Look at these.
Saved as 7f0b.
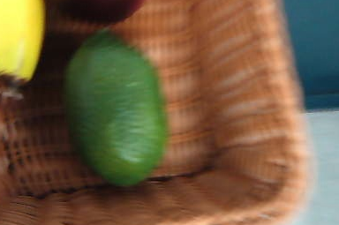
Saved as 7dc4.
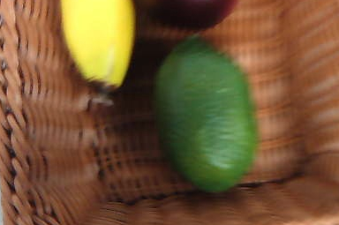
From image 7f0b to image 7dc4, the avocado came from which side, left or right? left
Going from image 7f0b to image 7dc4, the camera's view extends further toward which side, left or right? left
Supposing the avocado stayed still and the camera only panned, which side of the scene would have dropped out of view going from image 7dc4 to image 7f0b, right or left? left
